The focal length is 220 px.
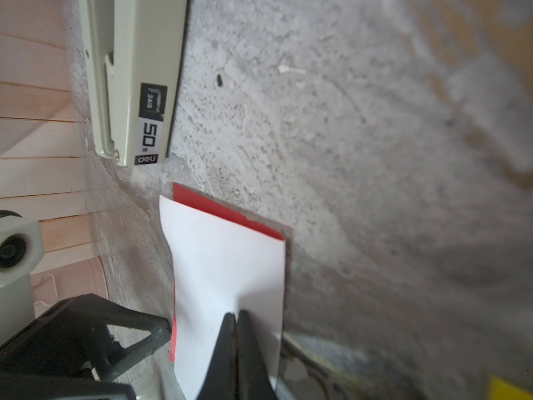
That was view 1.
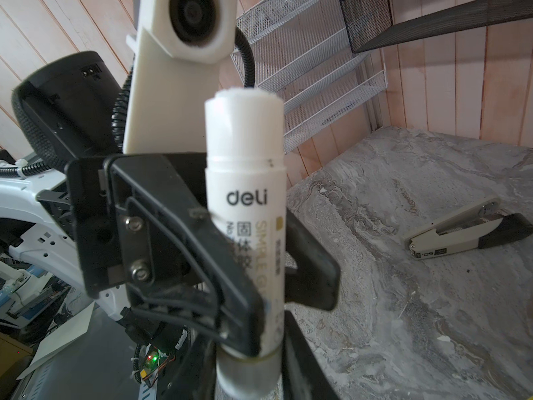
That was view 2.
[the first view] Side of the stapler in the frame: left.
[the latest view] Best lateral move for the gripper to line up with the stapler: right.
